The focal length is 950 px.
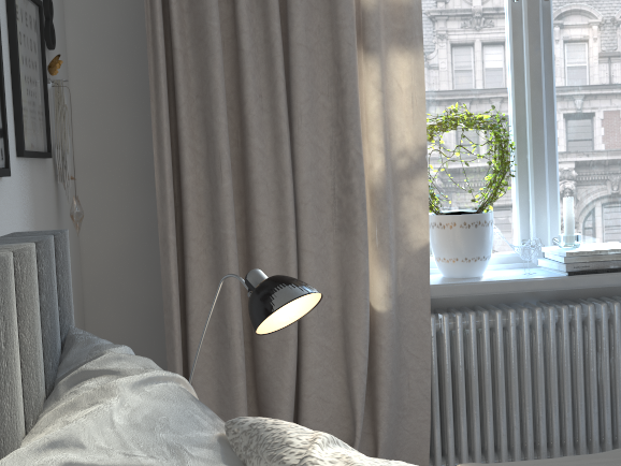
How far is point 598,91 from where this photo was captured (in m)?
3.29

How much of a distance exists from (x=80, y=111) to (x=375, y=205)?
99cm

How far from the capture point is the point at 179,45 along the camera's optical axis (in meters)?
2.78

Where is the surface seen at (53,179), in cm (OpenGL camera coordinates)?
(-71, 15, -264)

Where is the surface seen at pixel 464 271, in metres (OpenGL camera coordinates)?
(0.50, -0.12, -3.08)

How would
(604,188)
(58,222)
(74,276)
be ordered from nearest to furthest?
(58,222) < (74,276) < (604,188)

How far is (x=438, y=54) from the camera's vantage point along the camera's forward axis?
3232 millimetres

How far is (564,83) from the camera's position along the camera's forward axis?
3281 mm

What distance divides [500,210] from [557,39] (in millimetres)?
623

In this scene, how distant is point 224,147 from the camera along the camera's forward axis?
2.76m

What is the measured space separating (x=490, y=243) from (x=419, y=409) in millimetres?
583

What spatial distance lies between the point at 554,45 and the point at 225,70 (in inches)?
46.5

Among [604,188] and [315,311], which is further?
[604,188]

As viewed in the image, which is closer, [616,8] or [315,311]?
[315,311]

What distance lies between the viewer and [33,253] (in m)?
1.51

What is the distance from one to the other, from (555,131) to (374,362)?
1.05m

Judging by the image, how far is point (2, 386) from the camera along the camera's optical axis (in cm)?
126

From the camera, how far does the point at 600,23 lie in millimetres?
3277

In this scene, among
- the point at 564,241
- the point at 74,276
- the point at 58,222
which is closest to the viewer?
the point at 58,222

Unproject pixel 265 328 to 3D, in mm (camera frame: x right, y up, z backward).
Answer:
(-94, -199, -2004)

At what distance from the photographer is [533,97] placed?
322cm

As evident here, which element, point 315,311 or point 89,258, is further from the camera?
point 89,258

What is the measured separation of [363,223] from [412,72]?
1.60 ft
